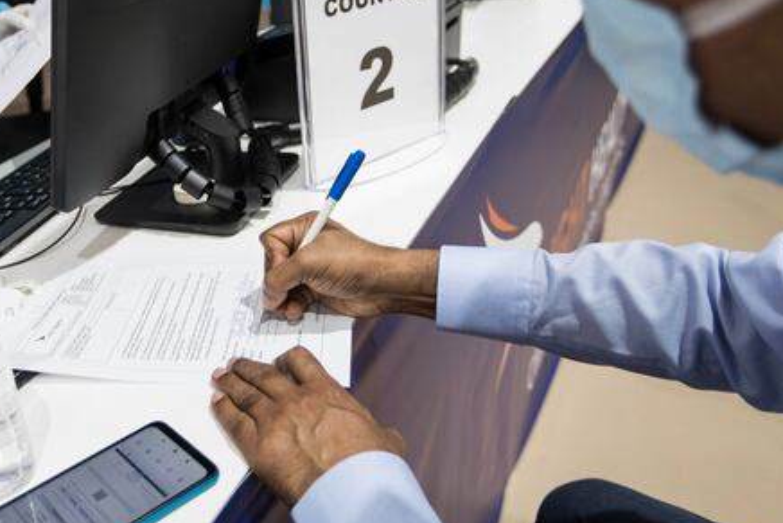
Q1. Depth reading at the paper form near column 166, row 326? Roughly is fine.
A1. 28 in

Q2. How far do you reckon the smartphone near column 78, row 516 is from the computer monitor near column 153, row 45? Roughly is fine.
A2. 16 in

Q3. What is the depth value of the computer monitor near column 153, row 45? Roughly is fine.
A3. 32 in

